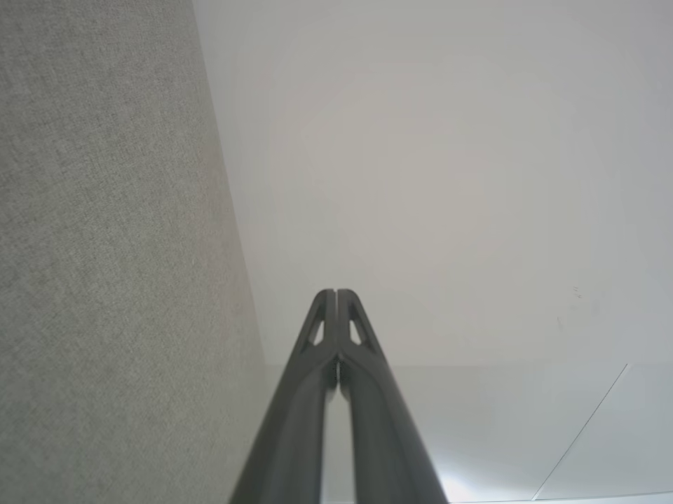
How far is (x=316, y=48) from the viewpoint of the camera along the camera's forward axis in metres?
0.441

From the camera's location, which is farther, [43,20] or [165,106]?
[165,106]

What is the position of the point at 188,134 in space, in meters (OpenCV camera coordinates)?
(-0.127, -0.102, 0.295)

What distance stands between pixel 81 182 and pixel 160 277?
88mm

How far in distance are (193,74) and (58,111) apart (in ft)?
0.600

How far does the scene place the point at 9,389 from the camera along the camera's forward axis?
140 millimetres

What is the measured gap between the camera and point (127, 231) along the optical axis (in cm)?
20.9

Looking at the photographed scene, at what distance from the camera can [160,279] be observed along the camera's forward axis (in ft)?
0.796

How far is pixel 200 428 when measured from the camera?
0.310m

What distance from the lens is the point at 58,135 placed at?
0.160m

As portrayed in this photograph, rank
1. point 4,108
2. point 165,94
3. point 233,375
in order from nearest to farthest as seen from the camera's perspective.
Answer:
point 4,108, point 165,94, point 233,375

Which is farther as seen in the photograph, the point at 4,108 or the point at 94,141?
the point at 94,141

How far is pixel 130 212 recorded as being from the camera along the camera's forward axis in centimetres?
21.2

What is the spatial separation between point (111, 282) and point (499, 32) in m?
0.488

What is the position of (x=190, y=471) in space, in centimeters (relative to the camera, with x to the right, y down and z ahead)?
(-12.4, 18.7, 29.4)

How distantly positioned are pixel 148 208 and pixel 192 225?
63 mm

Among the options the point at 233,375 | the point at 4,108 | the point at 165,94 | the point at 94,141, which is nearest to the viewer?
the point at 4,108

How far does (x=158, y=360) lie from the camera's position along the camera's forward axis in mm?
242

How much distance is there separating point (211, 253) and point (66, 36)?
0.203 meters

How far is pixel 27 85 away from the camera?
0.143 meters

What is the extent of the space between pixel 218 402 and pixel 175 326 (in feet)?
0.420

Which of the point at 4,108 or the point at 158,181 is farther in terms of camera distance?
the point at 158,181

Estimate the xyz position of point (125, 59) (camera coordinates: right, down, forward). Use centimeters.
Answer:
(-13.1, -12.0, 20.8)
